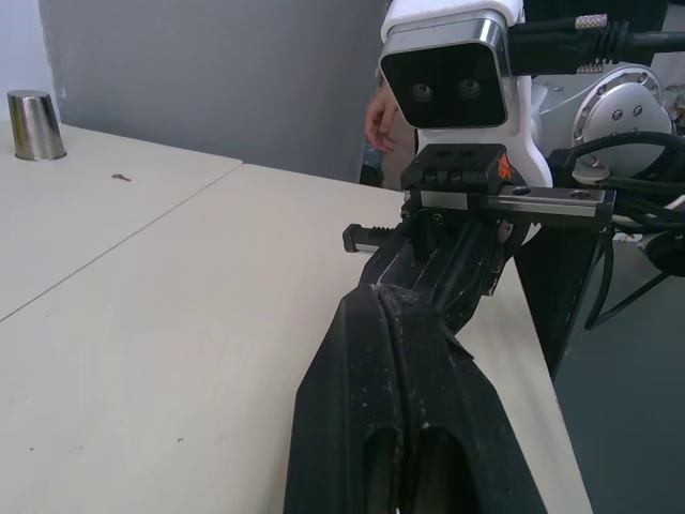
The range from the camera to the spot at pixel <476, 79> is 134 millimeters.
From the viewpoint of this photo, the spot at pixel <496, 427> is 61 millimeters away.
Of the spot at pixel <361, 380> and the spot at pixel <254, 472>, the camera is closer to the spot at pixel <361, 380>.
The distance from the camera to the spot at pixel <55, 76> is 690 millimeters.
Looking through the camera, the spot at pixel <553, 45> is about 118 millimeters away.
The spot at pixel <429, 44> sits 124 millimeters from the camera.
